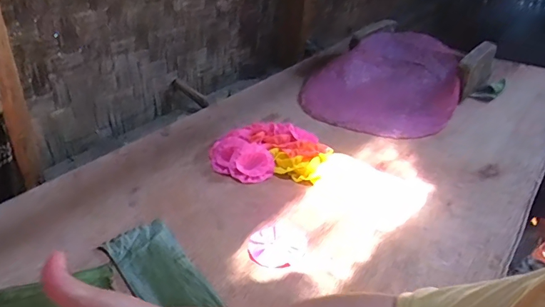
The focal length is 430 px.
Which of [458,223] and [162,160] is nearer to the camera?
[458,223]

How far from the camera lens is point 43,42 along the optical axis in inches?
31.24

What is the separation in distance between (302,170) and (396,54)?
1.610ft

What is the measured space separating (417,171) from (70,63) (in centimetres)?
70.0

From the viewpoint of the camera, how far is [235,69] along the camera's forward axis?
125.4 cm

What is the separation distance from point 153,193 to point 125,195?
42mm

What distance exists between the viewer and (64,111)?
87.6 cm

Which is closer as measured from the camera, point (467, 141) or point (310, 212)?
point (310, 212)

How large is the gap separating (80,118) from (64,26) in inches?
7.46

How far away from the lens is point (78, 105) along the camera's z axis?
0.898m

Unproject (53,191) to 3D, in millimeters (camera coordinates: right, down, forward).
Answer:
(-342, 60, 676)

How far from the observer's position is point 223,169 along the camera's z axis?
746mm

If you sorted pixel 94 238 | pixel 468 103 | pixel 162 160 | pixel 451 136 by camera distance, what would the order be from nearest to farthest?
pixel 94 238 → pixel 162 160 → pixel 451 136 → pixel 468 103

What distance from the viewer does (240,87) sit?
127.7cm

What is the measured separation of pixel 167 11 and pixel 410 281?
798mm

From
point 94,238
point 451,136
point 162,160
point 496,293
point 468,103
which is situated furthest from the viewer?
point 468,103

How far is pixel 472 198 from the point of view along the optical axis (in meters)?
0.696

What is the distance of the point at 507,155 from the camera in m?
0.786

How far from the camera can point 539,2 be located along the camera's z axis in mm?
1847

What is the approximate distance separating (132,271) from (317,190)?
31.1cm

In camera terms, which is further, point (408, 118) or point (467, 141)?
point (408, 118)

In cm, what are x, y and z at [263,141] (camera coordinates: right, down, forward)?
(-1.6, -2.2, 80.0)

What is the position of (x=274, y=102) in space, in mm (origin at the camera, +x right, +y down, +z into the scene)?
(4, -119, 1012)
